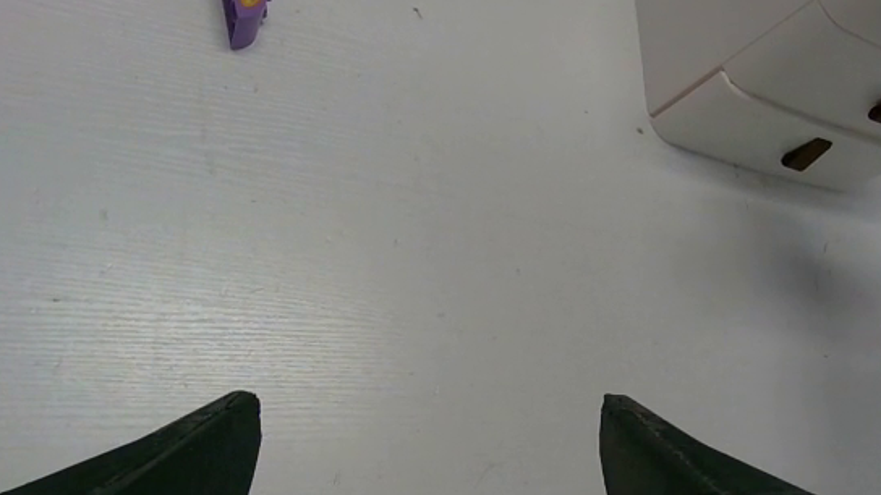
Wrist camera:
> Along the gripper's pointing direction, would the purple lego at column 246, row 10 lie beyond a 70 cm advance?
No.
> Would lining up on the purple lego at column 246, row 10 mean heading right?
No.
